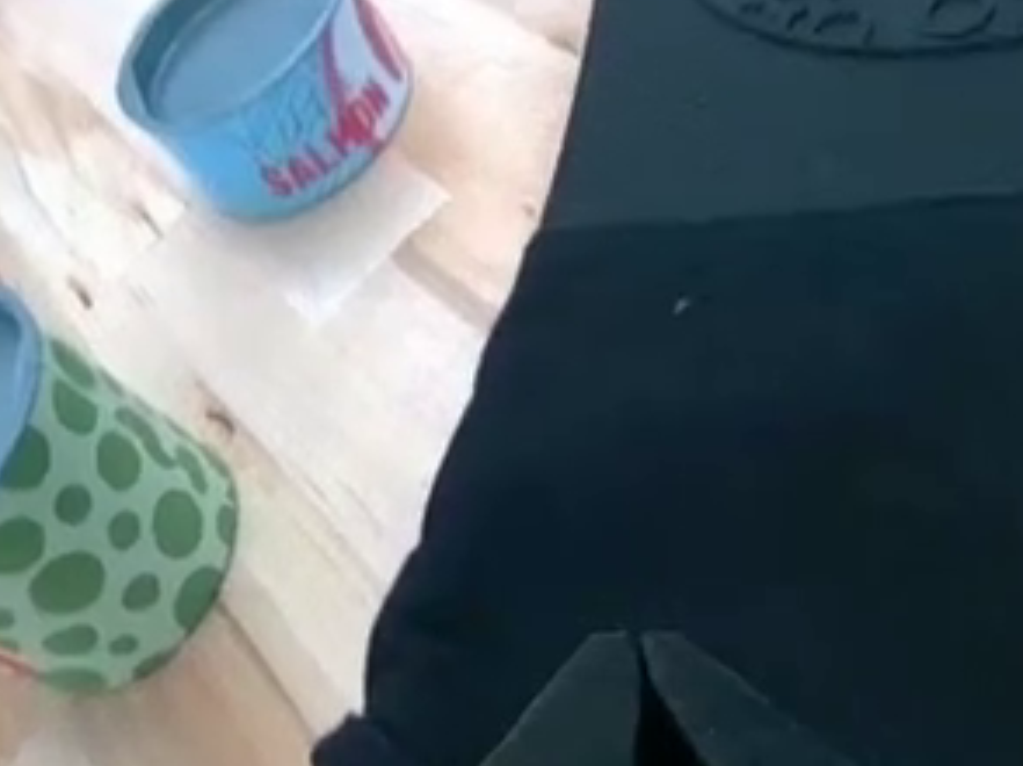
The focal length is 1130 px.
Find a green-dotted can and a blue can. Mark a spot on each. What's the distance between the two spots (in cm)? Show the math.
Green-dotted can: at (1, 506), depth ≈ 19.0 cm
Blue can: at (259, 71), depth ≈ 27.3 cm
Gap across the image ≈ 10.7 cm
Depth gap = 27.3 - 19.0 = 8.3 cm
Straight-line distance = sqrt(gap across the image^2 + depth gap^2) = sqrt(10.7^2 + 8.3^2) = 13.5 cm
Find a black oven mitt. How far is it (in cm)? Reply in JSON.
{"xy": [1007, 416], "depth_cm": 16.2}
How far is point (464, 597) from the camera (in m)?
0.187
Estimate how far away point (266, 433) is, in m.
0.249
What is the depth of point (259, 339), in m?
0.265
